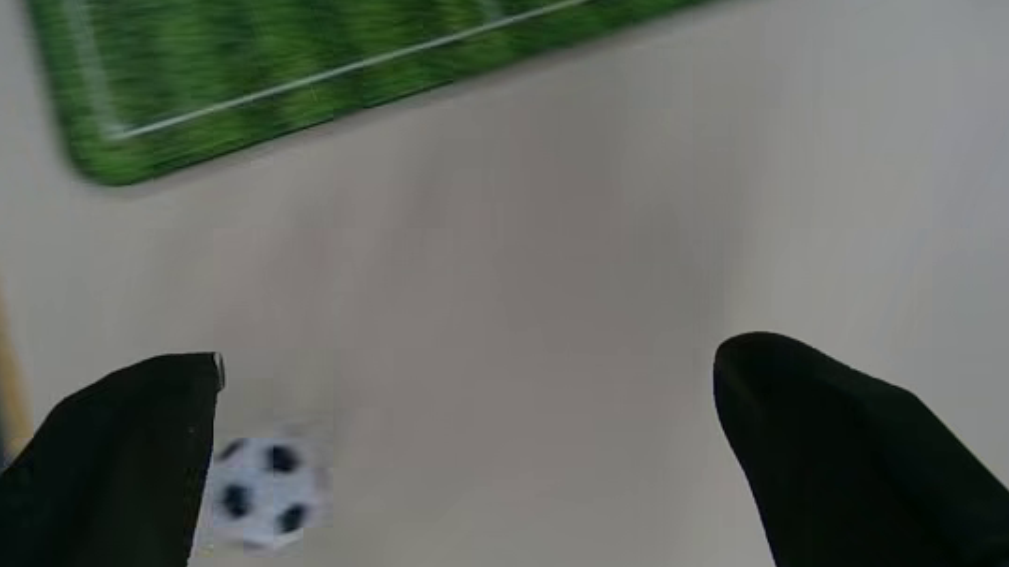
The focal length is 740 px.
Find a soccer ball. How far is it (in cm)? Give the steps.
Position in the image: (263, 494)
Edge pixels: (251, 548), (279, 437)
Size in pixels = sqrt((279 - 251)^2 + (548 - 437)^2) = 114 px
Physical size ≈ 2.2 cm
Distance from the camera = focal length * physical size / size in pixels = 740 * 2.2 / 114 = 14.3 cm
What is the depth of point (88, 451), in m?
0.068
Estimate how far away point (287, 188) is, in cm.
18.9
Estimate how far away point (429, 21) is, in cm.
21.1
